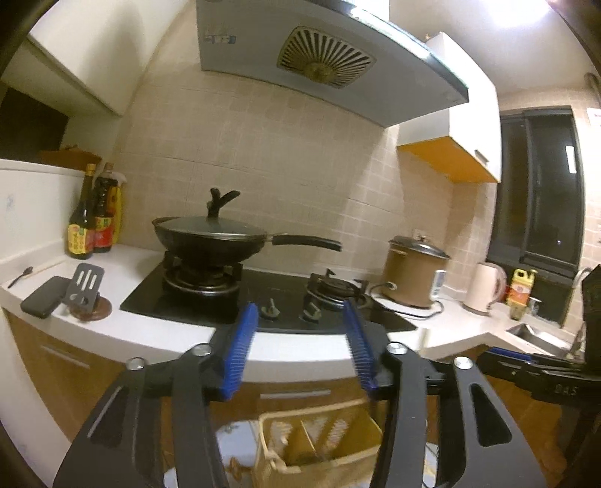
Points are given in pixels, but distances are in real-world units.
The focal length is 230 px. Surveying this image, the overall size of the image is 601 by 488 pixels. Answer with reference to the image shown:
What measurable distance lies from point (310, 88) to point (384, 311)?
895 mm

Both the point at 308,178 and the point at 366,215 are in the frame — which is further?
the point at 366,215

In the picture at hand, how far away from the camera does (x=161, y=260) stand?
66.9 centimetres

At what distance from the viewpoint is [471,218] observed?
106.2 cm

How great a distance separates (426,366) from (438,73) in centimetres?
79.0

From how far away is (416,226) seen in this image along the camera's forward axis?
1.140 meters

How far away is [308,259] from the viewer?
0.979 m

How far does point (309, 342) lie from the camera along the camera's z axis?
1.387 ft

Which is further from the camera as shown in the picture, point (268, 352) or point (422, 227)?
point (422, 227)

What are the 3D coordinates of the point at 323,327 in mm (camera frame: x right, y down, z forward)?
(51, 171, 482)

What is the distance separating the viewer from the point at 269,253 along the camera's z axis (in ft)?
3.023

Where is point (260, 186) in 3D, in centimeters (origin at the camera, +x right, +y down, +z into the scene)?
(-15.4, -24.1, 85.8)

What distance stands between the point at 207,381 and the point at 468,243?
141.8 centimetres

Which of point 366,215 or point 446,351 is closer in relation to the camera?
point 446,351

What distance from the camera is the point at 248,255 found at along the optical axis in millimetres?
572

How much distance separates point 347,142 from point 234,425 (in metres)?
1.045

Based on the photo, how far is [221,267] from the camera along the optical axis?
607mm
